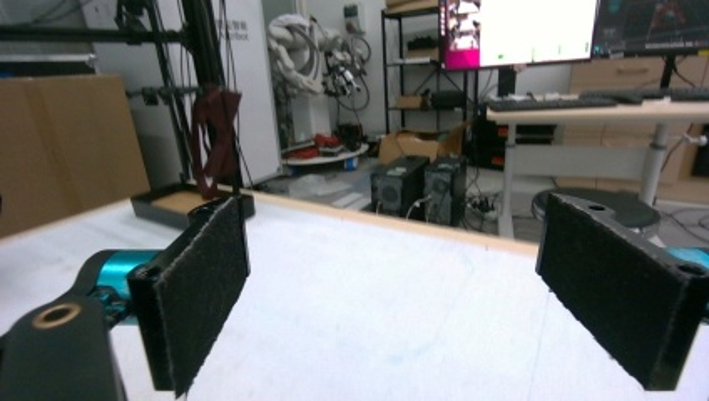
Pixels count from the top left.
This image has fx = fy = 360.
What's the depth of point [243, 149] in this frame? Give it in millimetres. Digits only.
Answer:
2525
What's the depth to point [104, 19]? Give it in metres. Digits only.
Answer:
2.205
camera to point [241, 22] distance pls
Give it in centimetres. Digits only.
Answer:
232.9
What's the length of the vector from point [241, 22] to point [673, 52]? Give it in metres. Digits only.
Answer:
2.250
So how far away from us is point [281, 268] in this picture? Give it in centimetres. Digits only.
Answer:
40.4
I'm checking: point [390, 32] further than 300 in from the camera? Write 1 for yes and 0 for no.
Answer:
0
